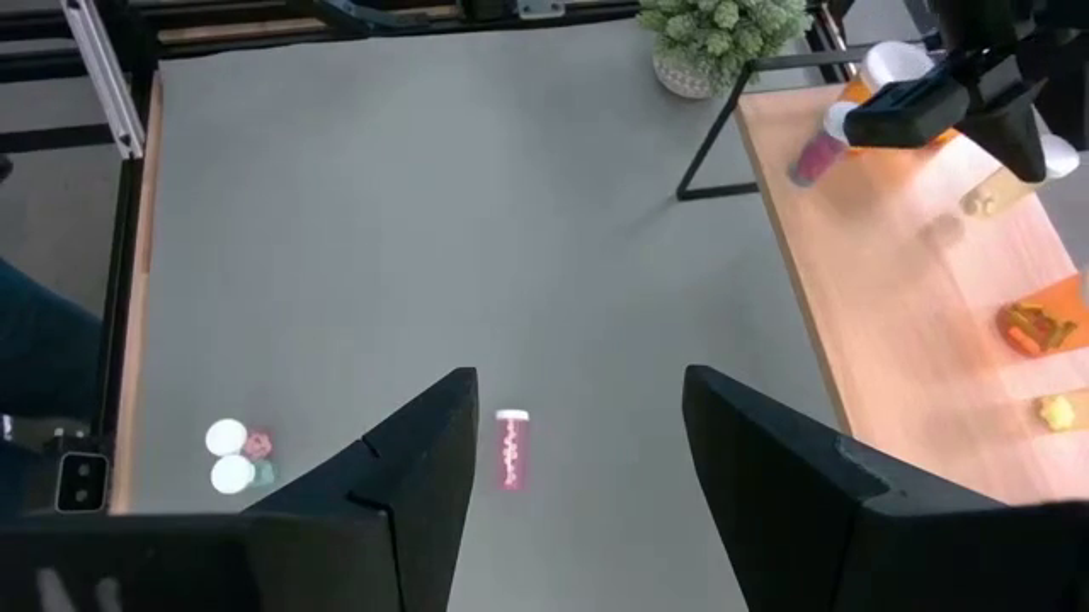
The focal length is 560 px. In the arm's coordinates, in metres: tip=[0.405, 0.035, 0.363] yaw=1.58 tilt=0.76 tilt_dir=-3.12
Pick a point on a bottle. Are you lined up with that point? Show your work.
Bottle: at (999, 192)
Spot straight below the gripper: (556, 504)
Error right in the picture: about 0.295 m
Error up in the picture: about 0.187 m
Picture right, in the arm's axes = (cos(yaw), sin(yaw)) = (cos(1.58), sin(1.58)) = (-0.009, 1.000)
Picture up, in the arm's axes = (-sin(yaw), cos(yaw)) = (-1.000, -0.009)
Move = error right * picture right + error up * picture up = 0.295 * (-0.009, 1.000) + 0.187 * (-1.000, -0.009) = (-0.190, 0.293) m
New position = tip + move = (0.405, 0.035) + (-0.190, 0.293) = (0.215, 0.328) m
Distance to move = sqrt((-0.190)^2 + 0.293^2) = 0.349 m
Lined up (within 0.02 m)? 0.349 >= 0.02, so no
